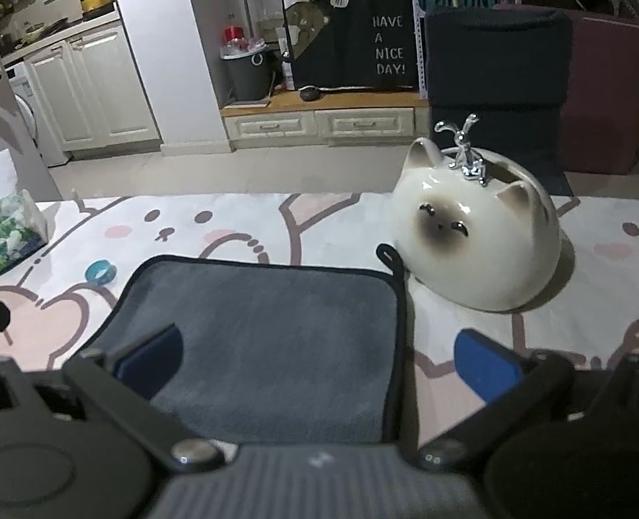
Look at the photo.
The distance of the spot at pixel (146, 162) from the cat-shaped bowl at (479, 240) is about 237.7 cm.
The distance of the spot at pixel (119, 104) from the spot at pixel (91, 230) is about 202.8 cm.
The distance of the spot at pixel (455, 249) from the spot at pixel (483, 381) is about 23.4 cm.
The distance of the spot at pixel (567, 443) from the spot at pixel (207, 266) is about 42.5 cm.
